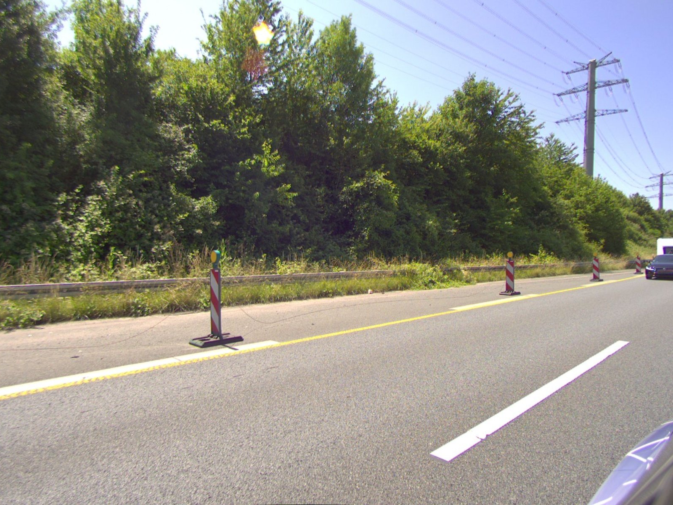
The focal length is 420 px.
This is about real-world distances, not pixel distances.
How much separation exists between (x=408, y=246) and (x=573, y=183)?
107ft

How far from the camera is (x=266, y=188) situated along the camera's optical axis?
18.1 m

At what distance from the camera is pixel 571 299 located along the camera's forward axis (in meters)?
13.7

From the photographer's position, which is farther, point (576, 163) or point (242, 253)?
point (576, 163)

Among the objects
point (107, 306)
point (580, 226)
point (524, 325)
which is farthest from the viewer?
point (580, 226)

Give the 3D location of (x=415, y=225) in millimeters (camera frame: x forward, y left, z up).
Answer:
(23885, -4400, 1478)

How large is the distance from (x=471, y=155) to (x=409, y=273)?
20.3 meters

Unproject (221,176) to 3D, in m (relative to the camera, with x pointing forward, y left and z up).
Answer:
(16.75, 4.72, 2.97)

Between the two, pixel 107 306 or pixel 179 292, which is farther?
pixel 179 292

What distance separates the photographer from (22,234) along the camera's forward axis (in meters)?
10.5

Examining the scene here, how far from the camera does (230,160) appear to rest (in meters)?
18.0

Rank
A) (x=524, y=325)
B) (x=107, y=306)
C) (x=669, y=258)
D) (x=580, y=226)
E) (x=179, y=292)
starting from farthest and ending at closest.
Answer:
(x=580, y=226) > (x=669, y=258) > (x=179, y=292) > (x=107, y=306) > (x=524, y=325)

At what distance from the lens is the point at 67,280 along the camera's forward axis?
1045 centimetres

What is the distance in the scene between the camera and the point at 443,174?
29723 millimetres

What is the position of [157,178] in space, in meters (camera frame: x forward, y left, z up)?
(15.11, 6.69, 2.67)

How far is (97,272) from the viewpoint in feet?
34.6

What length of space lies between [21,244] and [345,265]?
452 inches

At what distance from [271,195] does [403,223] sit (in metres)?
8.78

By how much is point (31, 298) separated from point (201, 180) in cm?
969

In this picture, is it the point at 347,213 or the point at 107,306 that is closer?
the point at 107,306

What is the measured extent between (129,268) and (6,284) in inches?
108

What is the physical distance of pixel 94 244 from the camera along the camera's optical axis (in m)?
12.4

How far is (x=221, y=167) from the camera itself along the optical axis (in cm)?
1636
